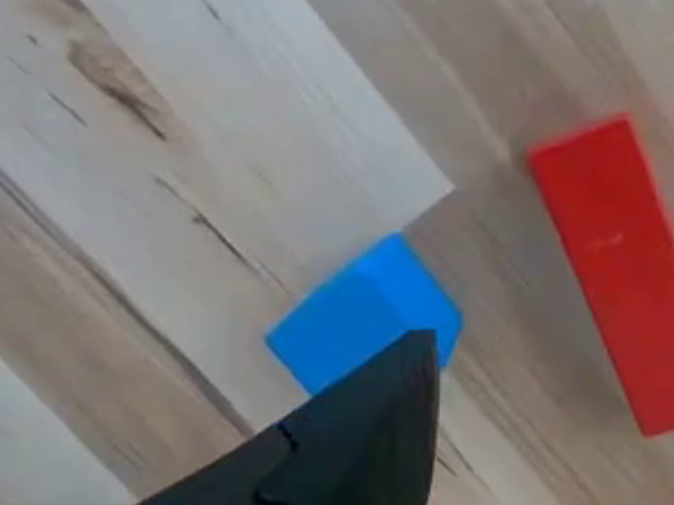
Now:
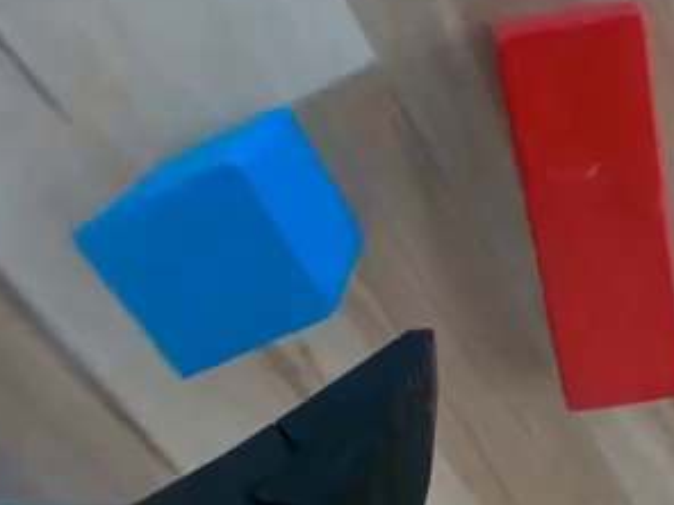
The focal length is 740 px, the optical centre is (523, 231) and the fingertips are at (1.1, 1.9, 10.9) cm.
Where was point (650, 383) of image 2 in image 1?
out of view
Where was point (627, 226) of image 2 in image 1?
[653, 274]
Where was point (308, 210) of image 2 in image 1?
[418, 298]
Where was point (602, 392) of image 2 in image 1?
[666, 418]
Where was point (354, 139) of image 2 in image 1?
[445, 246]
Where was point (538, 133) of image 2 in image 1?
[572, 215]
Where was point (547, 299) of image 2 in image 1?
[607, 345]
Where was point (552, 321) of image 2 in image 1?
[616, 364]
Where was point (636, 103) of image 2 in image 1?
[639, 182]
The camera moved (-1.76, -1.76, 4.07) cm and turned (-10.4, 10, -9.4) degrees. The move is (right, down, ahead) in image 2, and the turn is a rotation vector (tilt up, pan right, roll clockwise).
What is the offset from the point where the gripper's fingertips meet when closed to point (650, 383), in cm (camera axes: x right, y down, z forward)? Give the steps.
Same point in image 1: out of view, so can't triangulate
Depth: about 14.5 cm
Right of the camera = (x - centre x) * depth / focal length = (650 - 523) * 14.5 / 740 = 2.5 cm
Down from the camera = (y - centre y) * depth / focal length = (383 - 231) * 14.5 / 740 = 3.0 cm
From the fingertips = (right, down, depth) - fingertips = (2.5, 3.0, 14.5) - (1.1, 1.9, 10.9) = (1.4, 1.1, 3.6) cm
Would the fingertips close on that exact spot? no
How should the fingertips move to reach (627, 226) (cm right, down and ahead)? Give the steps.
Same point in image 1: (653, 274)
Lens distortion: small
Corrected for the turn = (653, 274) rotated by (10.4, -10, 9.4) degrees = (525, 150)
Parallax in x = 525 - 627 = -102 px
Pixels from centre = 525 - 523 = 2 px
Depth = (focal length * move right - pixels from centre * move ahead) / parallax = (740 * (-1.76) - 2 * 4.07) / (-102) = (-1302.4 - 8.14) / (-102) = -1310.54 / (-102) = 12.8 cm
Right of the camera = (x - centre x) * depth / focal length = (627 - 523) * 12.8 / 740 = 1.8 cm
Down from the camera = (y - centre y) * depth / focal length = (226 - 231) * 12.8 / 740 = -0.1 cm
From the fingertips = (right, down, depth) - fingertips = (1.8, -0.1, 12.8) - (1.1, 1.9, 10.9) = (0.7, -2.0, 1.9) cm
Would the fingertips close on that exact spot? no
